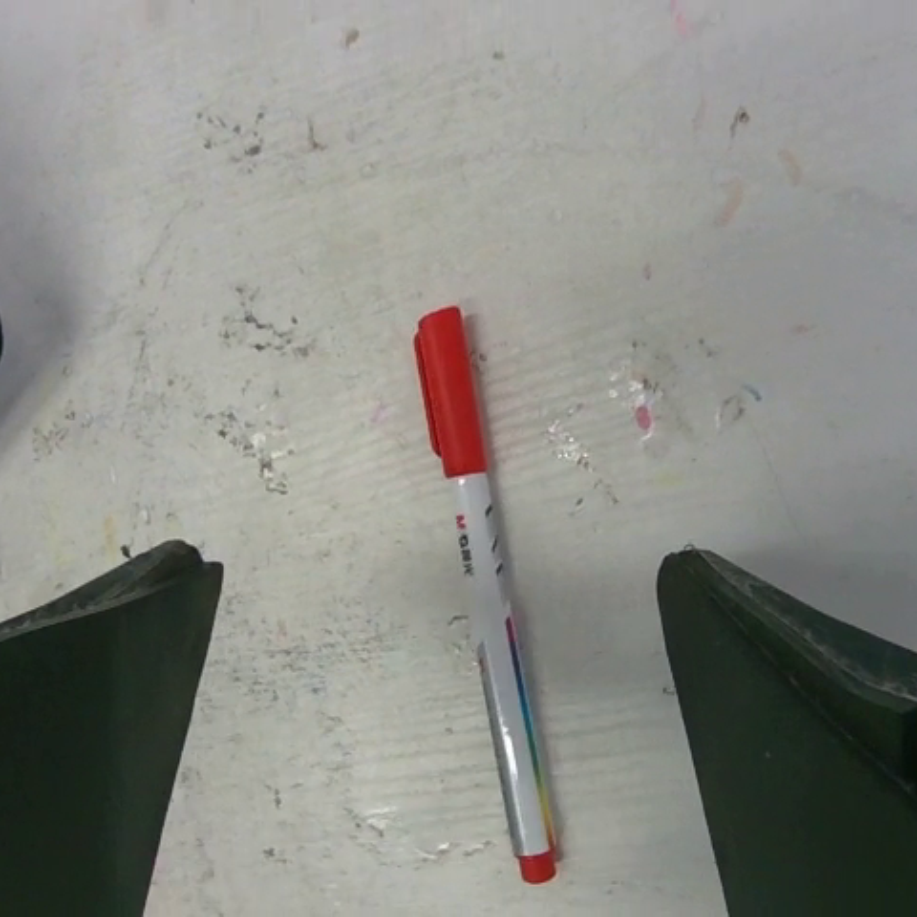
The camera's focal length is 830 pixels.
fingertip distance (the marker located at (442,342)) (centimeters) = 7.5
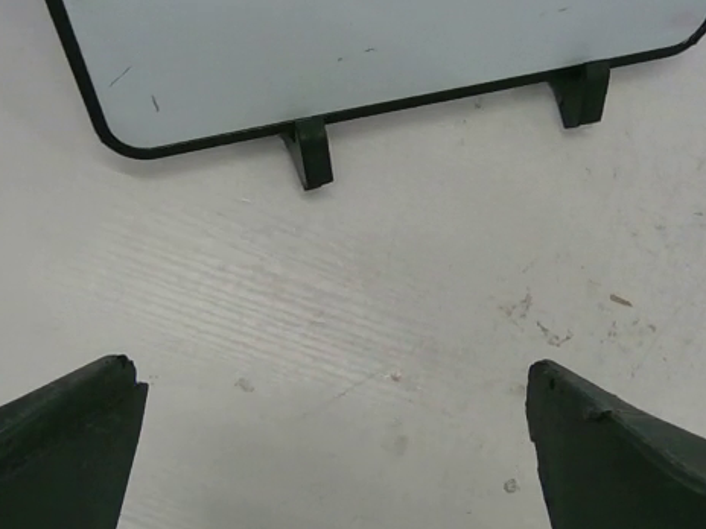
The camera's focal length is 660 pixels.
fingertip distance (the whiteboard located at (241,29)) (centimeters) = 16.9
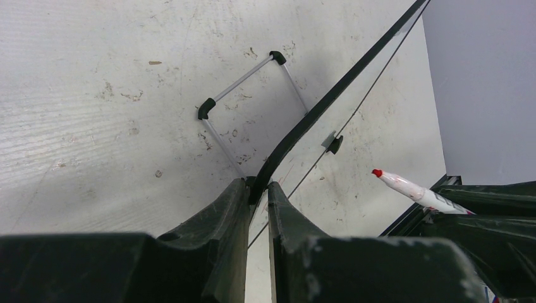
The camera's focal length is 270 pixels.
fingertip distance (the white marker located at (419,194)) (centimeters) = 8.9
